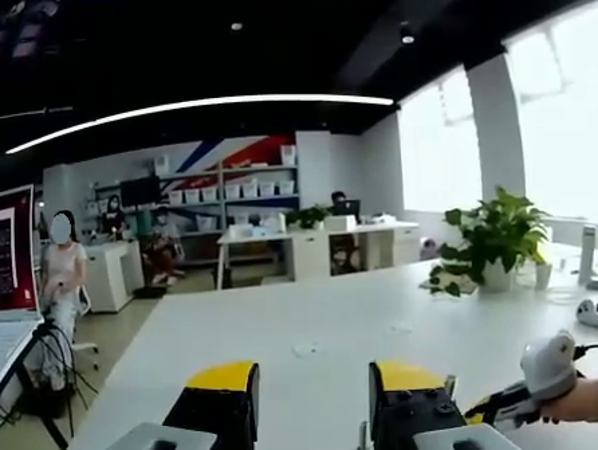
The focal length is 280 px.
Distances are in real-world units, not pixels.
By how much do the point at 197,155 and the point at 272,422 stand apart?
15.156 feet

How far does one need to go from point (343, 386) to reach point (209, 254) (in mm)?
4358

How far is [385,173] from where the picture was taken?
15.201ft

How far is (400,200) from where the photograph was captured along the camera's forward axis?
430.9 centimetres

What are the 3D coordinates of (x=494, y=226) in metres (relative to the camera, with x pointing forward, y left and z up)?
(0.794, -0.657, 0.003)

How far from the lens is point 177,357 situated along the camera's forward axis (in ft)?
1.895

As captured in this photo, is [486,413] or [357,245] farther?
[357,245]

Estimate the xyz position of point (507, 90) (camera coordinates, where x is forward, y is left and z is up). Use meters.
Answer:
(2.074, -2.113, 1.412)

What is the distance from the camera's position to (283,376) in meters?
0.505

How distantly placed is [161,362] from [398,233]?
3253 mm

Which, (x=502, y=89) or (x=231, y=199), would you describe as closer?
(x=502, y=89)

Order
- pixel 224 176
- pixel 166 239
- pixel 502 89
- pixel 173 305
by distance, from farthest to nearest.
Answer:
1. pixel 224 176
2. pixel 166 239
3. pixel 502 89
4. pixel 173 305

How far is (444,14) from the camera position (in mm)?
2094

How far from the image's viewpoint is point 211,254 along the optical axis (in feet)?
14.859

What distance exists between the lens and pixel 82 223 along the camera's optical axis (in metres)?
4.030

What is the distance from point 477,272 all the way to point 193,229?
4.317 m

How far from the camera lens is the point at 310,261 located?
10.341 ft

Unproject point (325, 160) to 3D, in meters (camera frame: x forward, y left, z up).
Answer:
(4.932, -0.460, 1.144)

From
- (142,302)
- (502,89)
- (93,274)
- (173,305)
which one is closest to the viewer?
(173,305)

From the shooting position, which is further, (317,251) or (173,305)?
(317,251)

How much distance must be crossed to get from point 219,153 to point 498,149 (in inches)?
159.24

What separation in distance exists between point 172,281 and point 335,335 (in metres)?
3.862

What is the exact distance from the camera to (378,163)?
4806 millimetres
